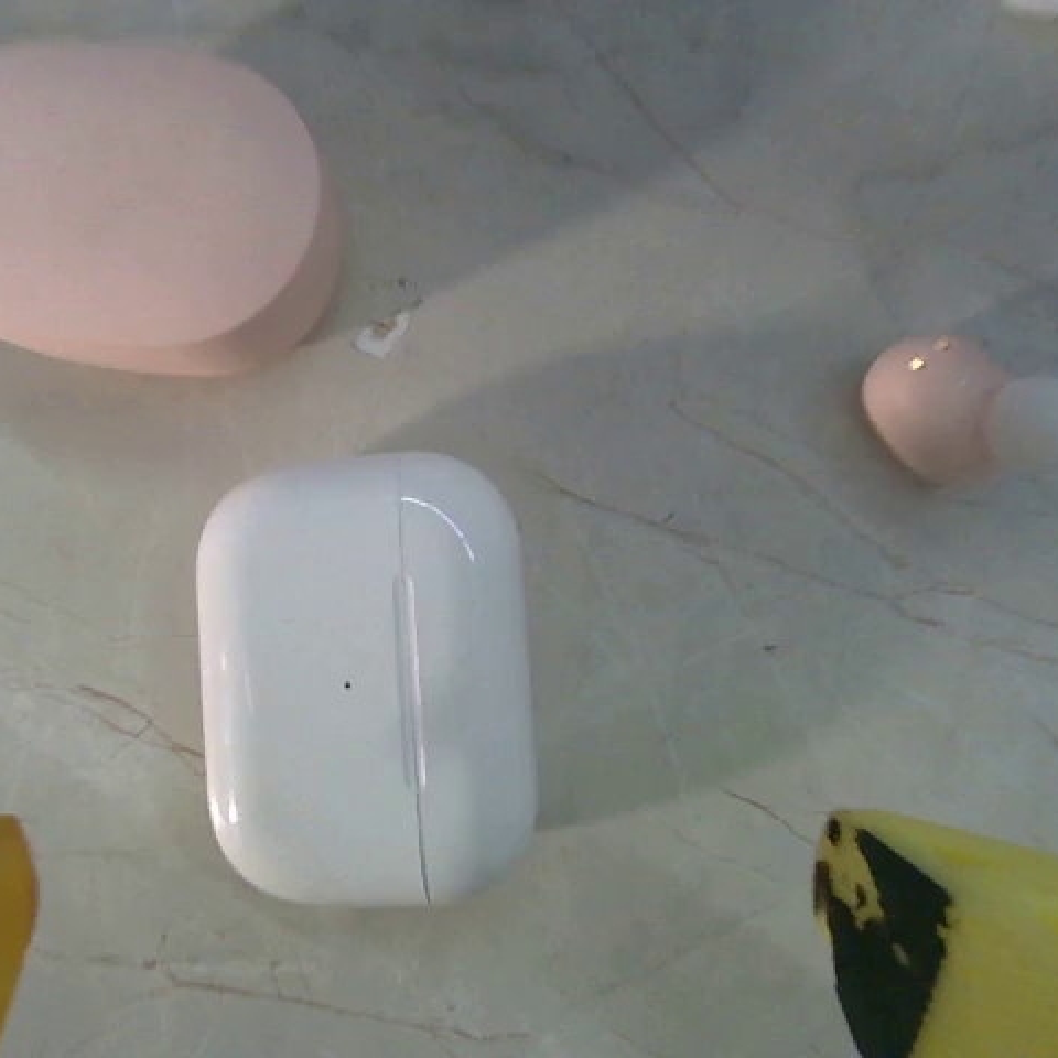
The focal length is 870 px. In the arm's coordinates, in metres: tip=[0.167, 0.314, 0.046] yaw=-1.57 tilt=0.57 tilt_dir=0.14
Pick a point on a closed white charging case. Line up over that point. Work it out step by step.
Closed white charging case: at (369, 673)
Where the gripper would land: (432, 828)
Error right in the image ≈ -0.007 m
Error up in the image ≈ 0.019 m
Image right, in the arm's axes = (cos(yaw), sin(yaw)) = (cos(-1.57), sin(-1.57)) = (0.001, -1.000)
Image up, in the arm's axes = (-sin(yaw), cos(yaw)) = (1.000, 0.001)
Move = error right · image right + error up · image up = -0.007 · (0.001, -1.000) + 0.019 · (1.000, 0.001) = (0.019, 0.007) m
Target = tip + move = (0.167, 0.314) + (0.019, 0.007) = (0.186, 0.321) m
Length of the move = √(0.019² + 0.007²) = 0.02025 m
Lined up already (within 0.02 m)? 0.02025 ≥ 0.02, so no
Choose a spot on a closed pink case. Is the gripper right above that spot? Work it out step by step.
Closed pink case: at (111, 206)
Where the gripper would land: (432, 828)
Error right in the image ≈ -0.040 m
Error up in the image ≈ 0.080 m
Image right, in the arm's axes = (cos(yaw), sin(yaw)) = (cos(-1.57), sin(-1.57)) = (0.001, -1.000)
Image up, in the arm's axes = (-sin(yaw), cos(yaw)) = (1.000, 0.001)
Move = error right · image right + error up · image up = -0.040 · (0.001, -1.000) + 0.080 · (1.000, 0.001) = (0.080, 0.040) m
Target = tip + move = (0.167, 0.314) + (0.080, 0.040) = (0.247, 0.354) m
Length of the move = √(0.080² + 0.040²) = 0.089 m
Lined up (within 0.02 m)? 0.089 ≥ 0.02, so no
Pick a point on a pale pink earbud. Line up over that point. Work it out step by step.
Pale pink earbud: at (937, 404)
Where the gripper would land: (432, 828)
Error right in the image ≈ 0.066 m
Error up in the image ≈ 0.052 m
Image right, in the arm's axes = (cos(yaw), sin(yaw)) = (cos(-1.57), sin(-1.57)) = (0.001, -1.000)
Image up, in the arm's axes = (-sin(yaw), cos(yaw)) = (1.000, 0.001)
Move = error right · image right + error up · image up = 0.066 · (0.001, -1.000) + 0.052 · (1.000, 0.001) = (0.052, -0.066) m
Target = tip + move = (0.167, 0.314) + (0.052, -0.066) = (0.219, 0.248) m
Length of the move = √(0.052² + (-0.066)²) = 0.084 m
Lined up already (within 0.02 m)? 0.084 ≥ 0.02, so no
